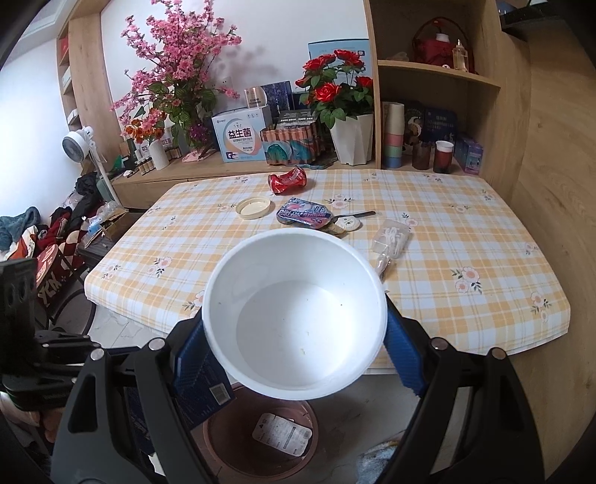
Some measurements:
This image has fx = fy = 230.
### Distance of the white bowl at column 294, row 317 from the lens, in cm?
Close to 12.5 centimeters.

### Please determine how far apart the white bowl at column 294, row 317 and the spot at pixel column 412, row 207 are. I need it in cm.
Around 48.2 centimeters, point to point.

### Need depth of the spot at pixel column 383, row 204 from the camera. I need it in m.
It's about 0.525 meters away.

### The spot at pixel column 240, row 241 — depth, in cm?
Approximately 48.8 centimeters.

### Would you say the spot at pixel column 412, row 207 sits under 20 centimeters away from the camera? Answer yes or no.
no

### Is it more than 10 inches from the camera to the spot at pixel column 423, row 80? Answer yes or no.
yes

